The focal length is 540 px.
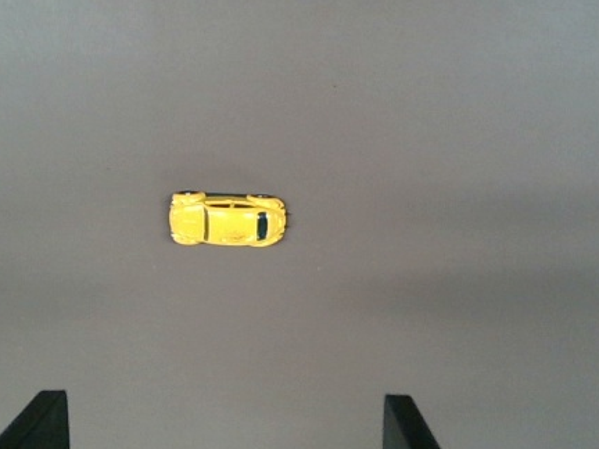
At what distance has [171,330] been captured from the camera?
1.733ft

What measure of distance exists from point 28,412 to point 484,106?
17.38 inches

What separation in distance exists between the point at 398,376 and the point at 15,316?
0.39 meters

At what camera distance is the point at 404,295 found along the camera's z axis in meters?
0.52

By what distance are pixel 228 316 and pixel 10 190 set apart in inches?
9.43

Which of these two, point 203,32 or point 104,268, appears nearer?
point 203,32

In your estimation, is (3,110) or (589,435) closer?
(3,110)

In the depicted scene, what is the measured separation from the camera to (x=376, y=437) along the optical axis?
562mm

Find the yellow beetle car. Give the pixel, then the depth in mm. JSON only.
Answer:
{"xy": [226, 219], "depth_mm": 463}

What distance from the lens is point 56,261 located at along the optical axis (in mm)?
506

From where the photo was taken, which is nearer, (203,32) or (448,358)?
(203,32)

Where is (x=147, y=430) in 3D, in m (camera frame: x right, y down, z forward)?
(-0.159, 0.216, 0.556)

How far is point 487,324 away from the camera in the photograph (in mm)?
532

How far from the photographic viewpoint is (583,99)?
47.9cm

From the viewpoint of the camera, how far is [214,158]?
0.49 meters

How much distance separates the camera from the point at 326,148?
0.49m

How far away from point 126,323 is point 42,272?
0.10 m

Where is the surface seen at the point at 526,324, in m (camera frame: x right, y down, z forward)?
(0.218, 0.097, 0.533)
